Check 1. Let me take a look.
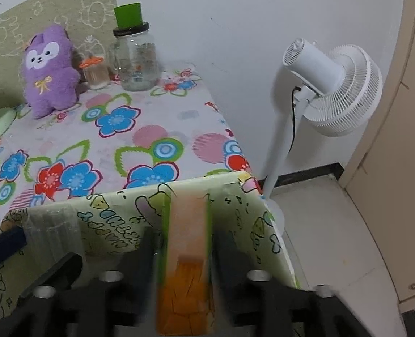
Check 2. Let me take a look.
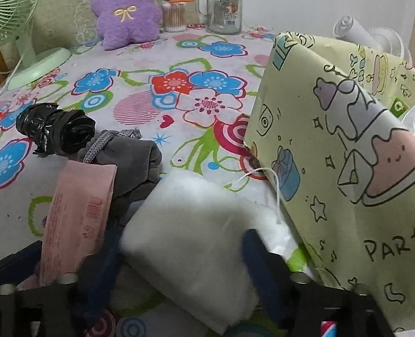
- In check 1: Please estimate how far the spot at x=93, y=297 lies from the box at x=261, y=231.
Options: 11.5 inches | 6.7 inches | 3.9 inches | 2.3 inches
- 3.9 inches
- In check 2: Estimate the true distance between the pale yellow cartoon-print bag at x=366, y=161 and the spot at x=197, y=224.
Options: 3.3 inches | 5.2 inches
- 3.3 inches
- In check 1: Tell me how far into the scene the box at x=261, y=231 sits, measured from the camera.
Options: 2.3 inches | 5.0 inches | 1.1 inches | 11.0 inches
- 5.0 inches
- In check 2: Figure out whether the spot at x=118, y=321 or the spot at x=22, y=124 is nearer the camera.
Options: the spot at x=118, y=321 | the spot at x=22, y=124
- the spot at x=118, y=321
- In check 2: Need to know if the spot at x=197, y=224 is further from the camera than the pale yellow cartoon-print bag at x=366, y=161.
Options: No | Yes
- Yes
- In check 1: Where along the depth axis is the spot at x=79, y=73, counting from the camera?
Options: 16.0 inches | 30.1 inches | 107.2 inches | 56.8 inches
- 16.0 inches
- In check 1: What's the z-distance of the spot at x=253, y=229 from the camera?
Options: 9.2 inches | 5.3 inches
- 5.3 inches
